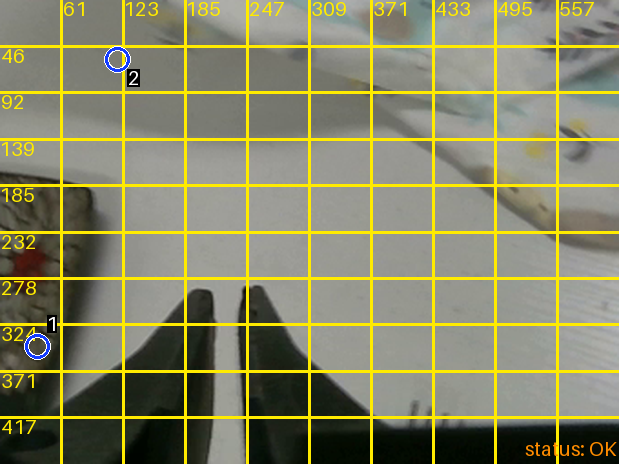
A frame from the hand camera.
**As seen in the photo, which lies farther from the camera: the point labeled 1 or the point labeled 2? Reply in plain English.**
Of the pair the point labeled 1 and the point labeled 2, the one farther out is the point labeled 2.

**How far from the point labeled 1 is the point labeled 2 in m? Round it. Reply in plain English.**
The vector from the point labeled 2 to the point labeled 1 has a length of 0.19 metres.

